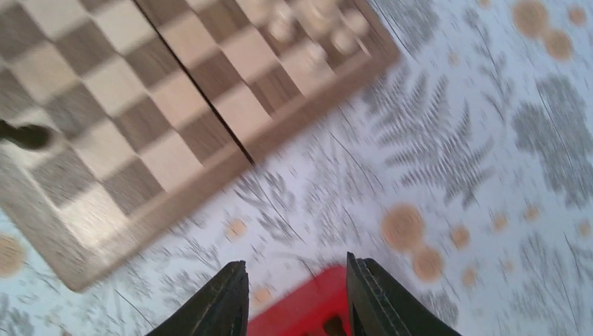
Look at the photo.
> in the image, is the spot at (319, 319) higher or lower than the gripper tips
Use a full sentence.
The spot at (319, 319) is lower in the image.
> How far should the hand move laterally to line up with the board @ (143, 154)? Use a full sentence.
For the fingers to line up with the board @ (143, 154), the hand should shift 10.9cm left.
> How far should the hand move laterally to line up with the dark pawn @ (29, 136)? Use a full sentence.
For the fingers to line up with the dark pawn @ (29, 136), the hand should shift 17.6cm left.
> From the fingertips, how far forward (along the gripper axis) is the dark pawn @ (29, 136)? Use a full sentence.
The dark pawn @ (29, 136) lies ahead of the gripper tips, along the gripper axis, by 10.4cm.
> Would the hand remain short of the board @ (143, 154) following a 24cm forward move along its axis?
no
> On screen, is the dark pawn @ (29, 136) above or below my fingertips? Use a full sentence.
In the camera image, the dark pawn @ (29, 136) is above the fingertips.
